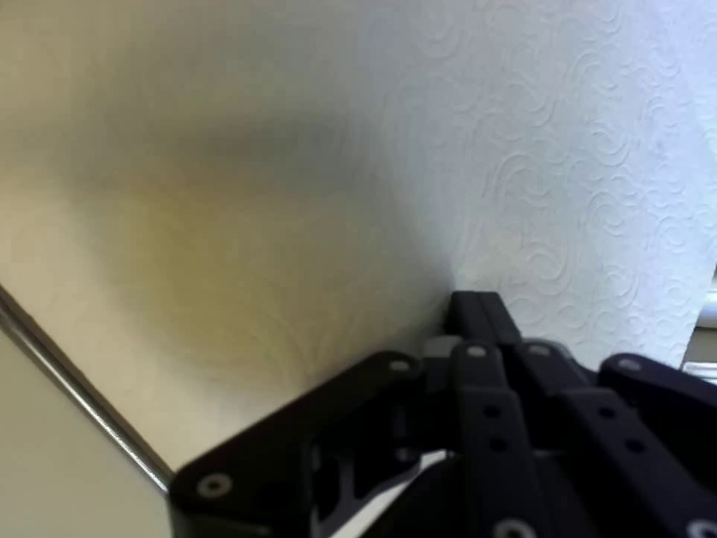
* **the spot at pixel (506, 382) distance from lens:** 4 inches
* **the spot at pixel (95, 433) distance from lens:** 8 inches
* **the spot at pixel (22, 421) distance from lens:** 8 inches
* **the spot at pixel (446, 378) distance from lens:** 5 inches
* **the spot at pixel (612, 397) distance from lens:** 4 inches
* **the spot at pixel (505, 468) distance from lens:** 3 inches
